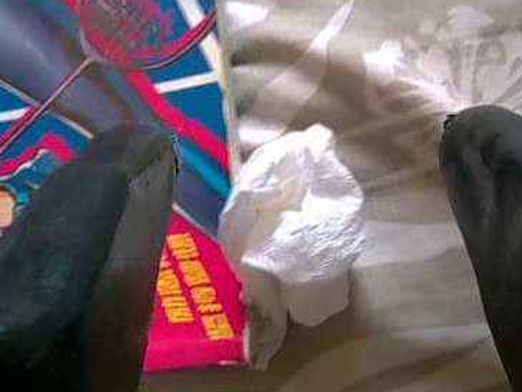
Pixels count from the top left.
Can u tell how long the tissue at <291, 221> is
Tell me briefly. Around 4.6 cm, longest side.
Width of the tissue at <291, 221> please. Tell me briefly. About 3.0 cm, judging by the image.
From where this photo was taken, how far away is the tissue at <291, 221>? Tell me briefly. I'd say 12.7 cm.
